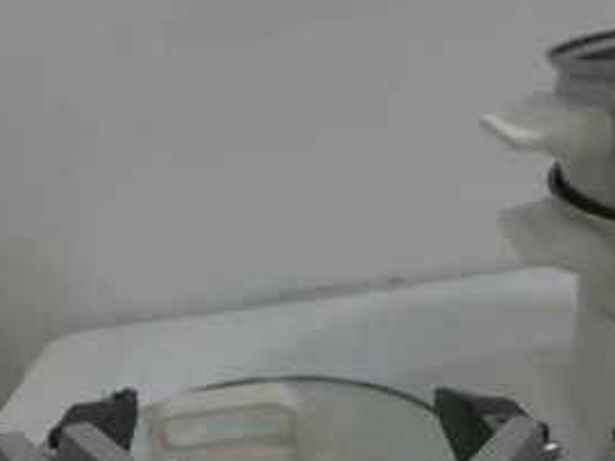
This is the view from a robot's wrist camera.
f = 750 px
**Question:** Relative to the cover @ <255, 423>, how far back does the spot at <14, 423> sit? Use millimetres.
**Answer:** 137 millimetres

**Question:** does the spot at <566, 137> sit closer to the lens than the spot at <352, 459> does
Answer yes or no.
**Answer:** yes

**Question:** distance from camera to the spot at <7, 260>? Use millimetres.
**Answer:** 725 millimetres

